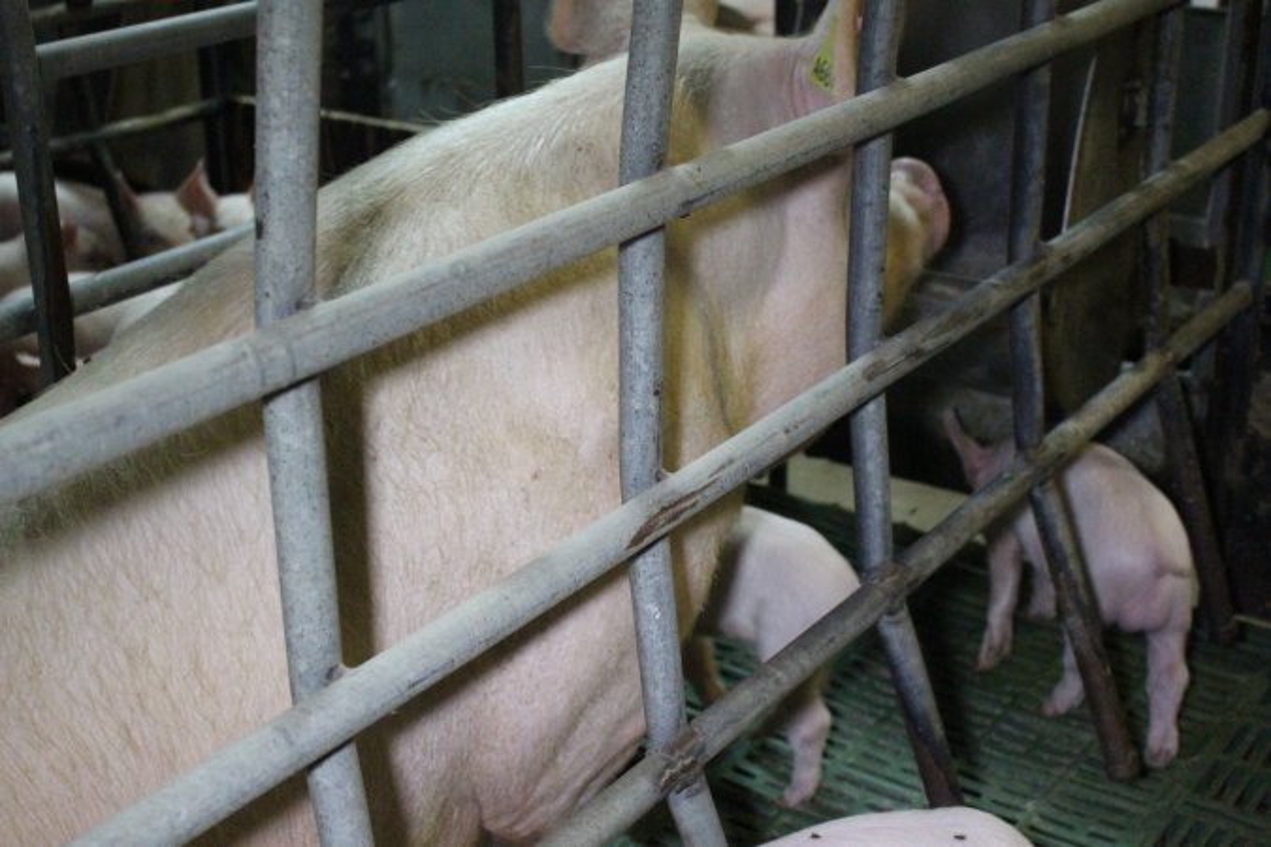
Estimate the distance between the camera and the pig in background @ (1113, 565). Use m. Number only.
2.3

